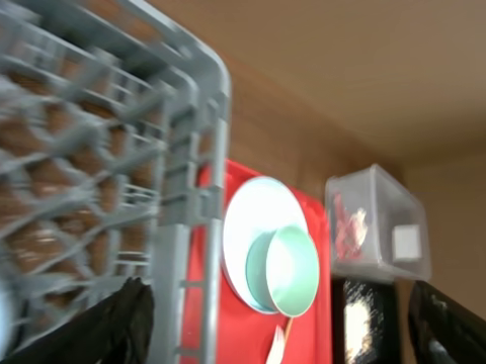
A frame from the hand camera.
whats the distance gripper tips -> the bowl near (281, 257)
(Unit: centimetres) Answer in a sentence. The Euclidean distance from the gripper fingertips to the bowl near (281, 257) is 39.1 centimetres.
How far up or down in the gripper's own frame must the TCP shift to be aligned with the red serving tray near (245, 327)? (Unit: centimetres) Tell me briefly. Shift 27.0 centimetres down.
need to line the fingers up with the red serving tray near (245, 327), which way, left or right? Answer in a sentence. The red serving tray near (245, 327) is positioned to the gripper's left.
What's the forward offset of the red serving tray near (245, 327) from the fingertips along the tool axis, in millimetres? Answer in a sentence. Moving straight along its axis, the tool tip reaches the level of the red serving tray near (245, 327) after 217 millimetres.
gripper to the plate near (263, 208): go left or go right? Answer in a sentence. Relative to the gripper, the plate near (263, 208) is on the left.
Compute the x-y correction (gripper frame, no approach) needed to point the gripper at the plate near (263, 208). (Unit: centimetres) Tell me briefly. It's 2.6 centimetres left and 17.0 centimetres down.
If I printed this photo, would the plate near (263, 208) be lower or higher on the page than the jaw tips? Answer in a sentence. In the photo, the plate near (263, 208) appears higher than the jaw tips.
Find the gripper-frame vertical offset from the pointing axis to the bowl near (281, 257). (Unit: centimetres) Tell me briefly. The gripper should go 23.6 centimetres down.
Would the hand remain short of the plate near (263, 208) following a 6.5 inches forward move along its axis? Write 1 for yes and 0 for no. 1
